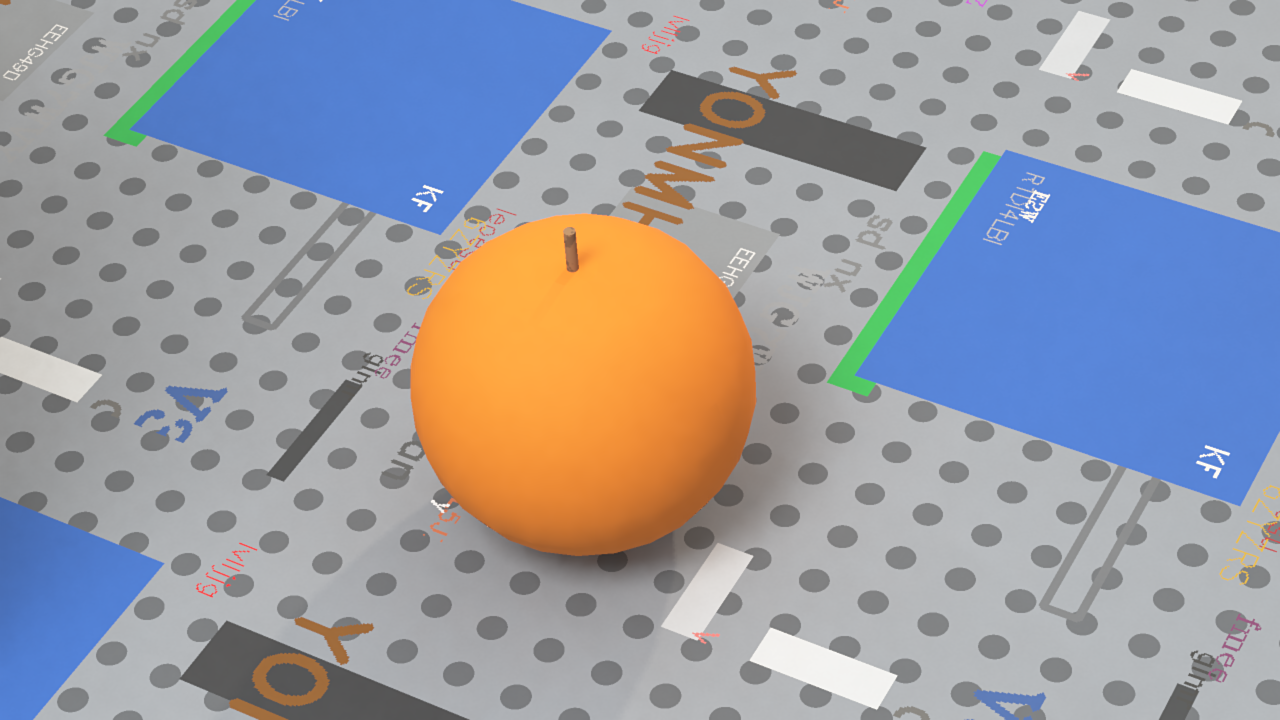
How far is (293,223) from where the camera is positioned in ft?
2.329

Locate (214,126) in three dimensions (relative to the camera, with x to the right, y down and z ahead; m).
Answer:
(-0.106, -0.058, 0.737)

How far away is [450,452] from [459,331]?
0.98 inches

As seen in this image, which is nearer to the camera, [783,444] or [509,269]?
[509,269]

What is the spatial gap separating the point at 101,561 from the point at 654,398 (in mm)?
133

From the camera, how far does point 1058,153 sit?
0.714 metres

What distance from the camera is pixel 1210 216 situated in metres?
0.695

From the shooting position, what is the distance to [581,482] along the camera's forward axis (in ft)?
1.934

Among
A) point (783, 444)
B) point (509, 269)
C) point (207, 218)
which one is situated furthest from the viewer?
point (207, 218)

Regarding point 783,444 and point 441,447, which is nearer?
point 441,447

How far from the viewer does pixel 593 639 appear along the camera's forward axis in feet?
2.014

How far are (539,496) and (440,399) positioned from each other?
2.9cm

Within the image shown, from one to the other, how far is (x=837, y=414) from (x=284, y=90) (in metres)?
0.180

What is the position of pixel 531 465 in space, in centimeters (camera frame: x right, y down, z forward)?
(-2.2, 2.1, 58.9)

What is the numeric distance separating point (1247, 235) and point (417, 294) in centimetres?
19.4

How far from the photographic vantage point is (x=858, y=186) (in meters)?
0.709

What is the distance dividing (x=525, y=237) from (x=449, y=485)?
0.053 metres

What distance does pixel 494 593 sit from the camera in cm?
62.4

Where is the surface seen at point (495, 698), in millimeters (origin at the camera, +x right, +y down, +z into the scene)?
(-30, 69, 604)

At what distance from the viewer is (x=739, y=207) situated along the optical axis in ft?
2.316

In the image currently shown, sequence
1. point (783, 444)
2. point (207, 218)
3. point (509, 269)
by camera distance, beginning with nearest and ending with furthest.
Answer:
point (509, 269), point (783, 444), point (207, 218)

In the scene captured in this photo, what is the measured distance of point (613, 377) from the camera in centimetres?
58.5
